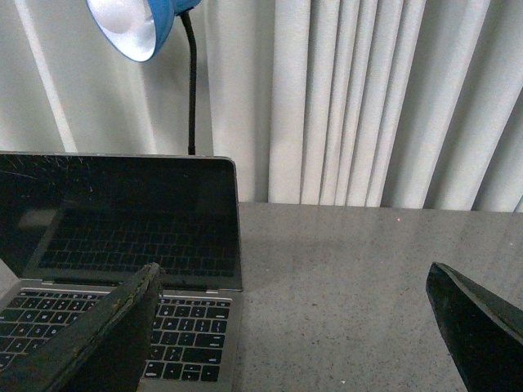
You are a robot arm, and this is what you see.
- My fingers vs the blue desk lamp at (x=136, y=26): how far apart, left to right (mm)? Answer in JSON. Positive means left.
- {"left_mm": 149}
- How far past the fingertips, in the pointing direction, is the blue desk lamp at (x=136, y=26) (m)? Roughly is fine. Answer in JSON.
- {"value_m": 0.33}
